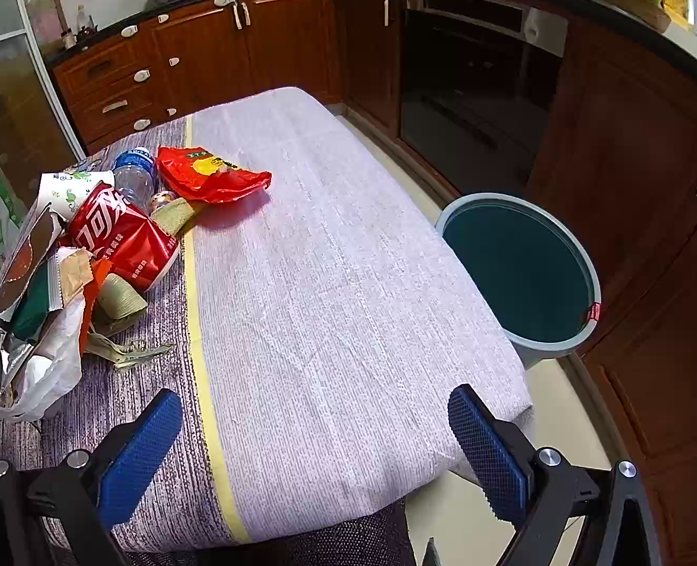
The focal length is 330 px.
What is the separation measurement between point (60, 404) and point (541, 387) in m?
0.869

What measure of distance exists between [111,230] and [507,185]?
0.788 meters

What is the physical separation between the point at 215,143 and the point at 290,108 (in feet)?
0.462

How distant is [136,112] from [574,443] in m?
1.856

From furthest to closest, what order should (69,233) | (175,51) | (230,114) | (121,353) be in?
(175,51), (230,114), (121,353), (69,233)

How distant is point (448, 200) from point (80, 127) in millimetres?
1499

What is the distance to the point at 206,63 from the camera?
101.4cm

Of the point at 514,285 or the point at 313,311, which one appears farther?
the point at 514,285

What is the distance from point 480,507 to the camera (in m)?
0.507

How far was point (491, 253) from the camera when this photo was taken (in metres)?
0.452

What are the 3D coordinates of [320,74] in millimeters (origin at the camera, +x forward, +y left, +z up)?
(1260, 103, 952)

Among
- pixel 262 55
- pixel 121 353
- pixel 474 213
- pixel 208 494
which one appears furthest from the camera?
pixel 262 55

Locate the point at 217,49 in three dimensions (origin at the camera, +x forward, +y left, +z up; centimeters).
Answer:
(98.9, 49.6, 96.3)

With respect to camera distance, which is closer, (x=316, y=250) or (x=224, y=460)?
(x=224, y=460)

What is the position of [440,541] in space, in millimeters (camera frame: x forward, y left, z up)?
(471, -197, -499)

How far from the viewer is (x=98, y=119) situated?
940 mm

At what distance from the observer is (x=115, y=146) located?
451mm

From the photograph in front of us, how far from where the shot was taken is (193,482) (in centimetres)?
15.6

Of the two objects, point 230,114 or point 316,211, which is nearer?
point 316,211

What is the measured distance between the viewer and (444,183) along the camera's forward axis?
964 millimetres

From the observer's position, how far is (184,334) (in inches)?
8.73

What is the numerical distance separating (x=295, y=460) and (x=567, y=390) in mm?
769

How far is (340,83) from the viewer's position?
4.368 feet
